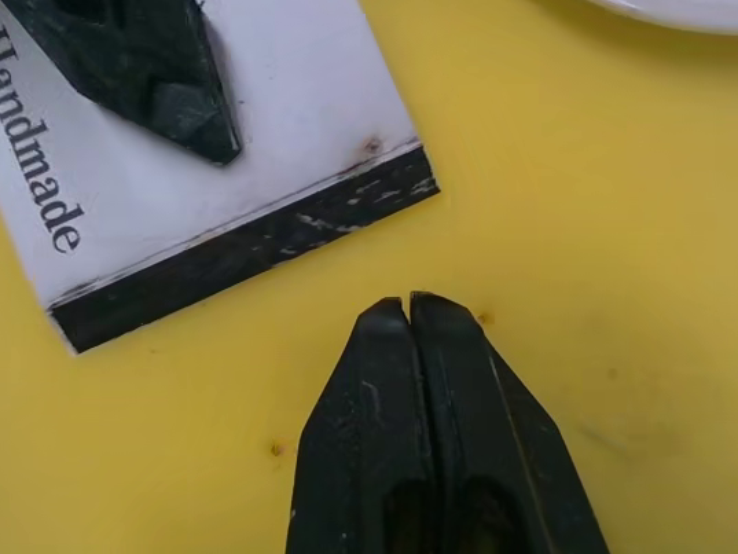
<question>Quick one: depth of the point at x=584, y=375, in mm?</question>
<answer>about 100 millimetres</answer>
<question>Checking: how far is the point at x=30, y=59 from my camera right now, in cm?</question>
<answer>about 10.8 centimetres</answer>
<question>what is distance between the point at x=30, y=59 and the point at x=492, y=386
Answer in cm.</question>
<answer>about 11.2 centimetres</answer>
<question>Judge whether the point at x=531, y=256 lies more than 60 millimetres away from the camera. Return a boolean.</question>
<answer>true</answer>
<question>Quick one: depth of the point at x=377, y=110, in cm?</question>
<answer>about 10.9 centimetres</answer>
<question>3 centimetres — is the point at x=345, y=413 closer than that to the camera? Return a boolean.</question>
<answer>false</answer>
